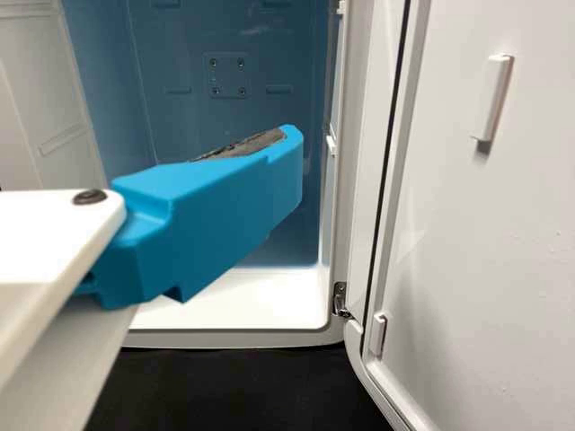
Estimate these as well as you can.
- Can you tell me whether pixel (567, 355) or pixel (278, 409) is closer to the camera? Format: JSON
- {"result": "pixel (567, 355)"}
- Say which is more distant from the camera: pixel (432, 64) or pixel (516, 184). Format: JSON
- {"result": "pixel (432, 64)"}
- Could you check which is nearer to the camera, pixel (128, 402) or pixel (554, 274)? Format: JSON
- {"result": "pixel (554, 274)"}
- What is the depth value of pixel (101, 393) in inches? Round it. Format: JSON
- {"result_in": 13}
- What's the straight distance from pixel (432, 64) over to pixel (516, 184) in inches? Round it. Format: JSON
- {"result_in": 3}
